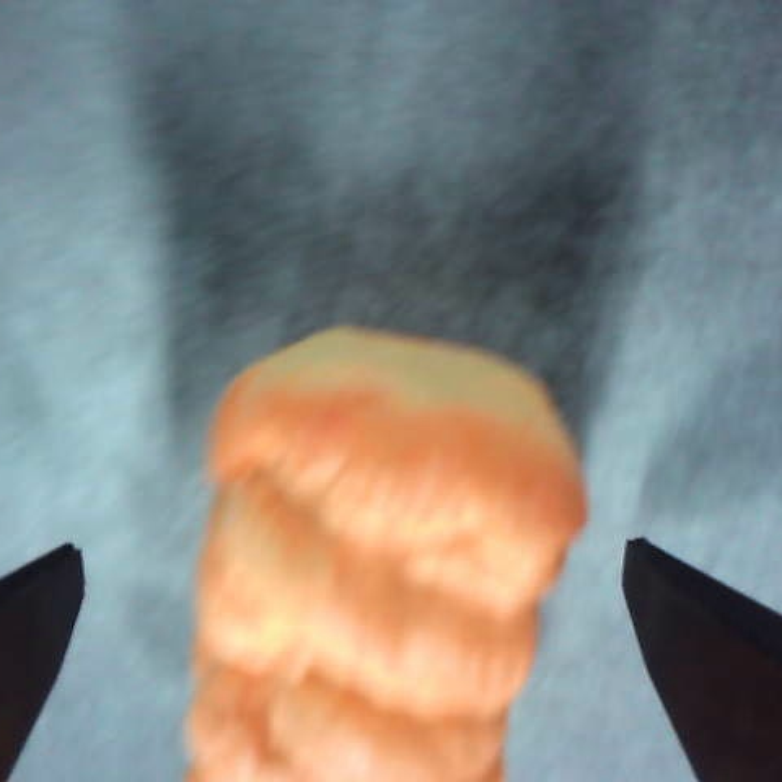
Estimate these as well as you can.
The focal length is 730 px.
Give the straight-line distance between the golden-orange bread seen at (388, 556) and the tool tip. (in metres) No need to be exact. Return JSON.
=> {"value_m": 0.02}
